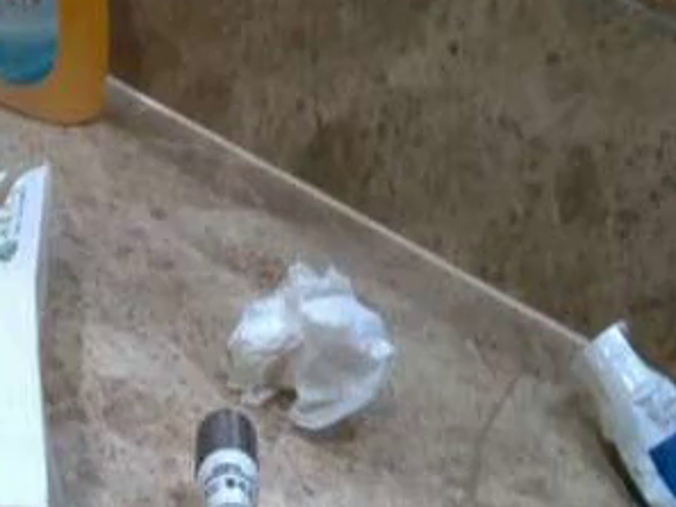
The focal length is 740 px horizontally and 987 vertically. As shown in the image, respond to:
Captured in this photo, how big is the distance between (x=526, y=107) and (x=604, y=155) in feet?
0.132

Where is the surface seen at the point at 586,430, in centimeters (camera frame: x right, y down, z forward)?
(11.1, 6.2, 36.0)

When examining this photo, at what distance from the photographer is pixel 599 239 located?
405mm

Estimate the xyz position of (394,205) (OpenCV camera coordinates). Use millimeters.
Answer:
(30, -19, 437)

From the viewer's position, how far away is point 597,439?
1.169 feet

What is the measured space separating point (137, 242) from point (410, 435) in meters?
0.147

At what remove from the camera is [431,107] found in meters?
0.418

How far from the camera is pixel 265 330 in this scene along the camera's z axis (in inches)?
11.65

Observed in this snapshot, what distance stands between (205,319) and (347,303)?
6.5 cm

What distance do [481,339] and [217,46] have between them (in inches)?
7.94

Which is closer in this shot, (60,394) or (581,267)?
(60,394)

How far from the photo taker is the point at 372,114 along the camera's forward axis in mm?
430

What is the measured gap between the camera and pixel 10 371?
203 millimetres

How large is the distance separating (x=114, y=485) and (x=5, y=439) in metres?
0.062

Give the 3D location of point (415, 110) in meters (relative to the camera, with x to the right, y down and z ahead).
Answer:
(0.039, -0.056, 0.422)

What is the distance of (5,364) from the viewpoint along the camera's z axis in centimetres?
20.5

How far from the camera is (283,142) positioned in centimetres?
45.3

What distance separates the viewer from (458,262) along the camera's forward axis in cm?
43.2

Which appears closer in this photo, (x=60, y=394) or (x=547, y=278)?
(x=60, y=394)

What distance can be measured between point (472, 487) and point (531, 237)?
0.143 meters

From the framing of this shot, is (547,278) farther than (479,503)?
Yes
